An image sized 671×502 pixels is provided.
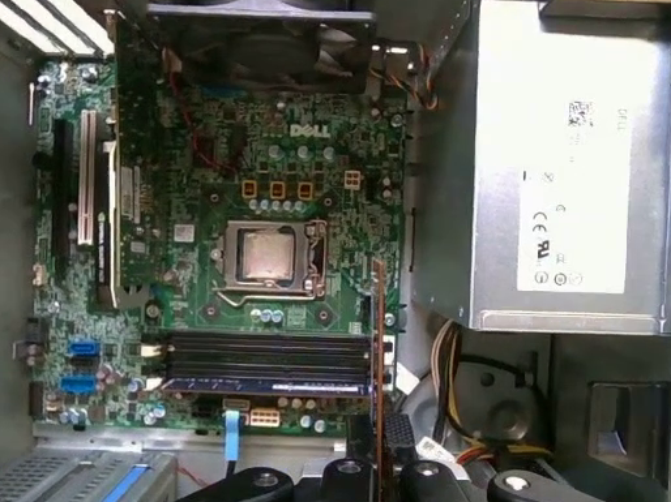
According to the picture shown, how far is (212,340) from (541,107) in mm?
240

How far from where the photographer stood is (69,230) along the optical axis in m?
0.34

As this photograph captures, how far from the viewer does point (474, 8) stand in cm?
21.1

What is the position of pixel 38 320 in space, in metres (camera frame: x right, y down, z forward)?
(-0.195, 0.045, 0.334)

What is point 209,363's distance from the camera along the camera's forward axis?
33.6 centimetres

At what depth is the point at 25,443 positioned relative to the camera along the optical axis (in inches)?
13.35

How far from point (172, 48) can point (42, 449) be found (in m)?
0.29

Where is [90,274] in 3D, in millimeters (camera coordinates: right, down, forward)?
(-164, 16, 343)

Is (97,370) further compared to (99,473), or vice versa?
(97,370)

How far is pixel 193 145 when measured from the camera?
0.34 meters

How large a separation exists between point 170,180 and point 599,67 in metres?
0.26

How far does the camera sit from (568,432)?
12.58 inches

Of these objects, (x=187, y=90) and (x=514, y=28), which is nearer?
(x=514, y=28)

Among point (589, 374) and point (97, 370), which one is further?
point (97, 370)

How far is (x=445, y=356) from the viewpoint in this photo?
0.34 m

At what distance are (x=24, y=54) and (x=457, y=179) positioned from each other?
0.29 meters

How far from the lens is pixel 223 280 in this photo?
0.34m
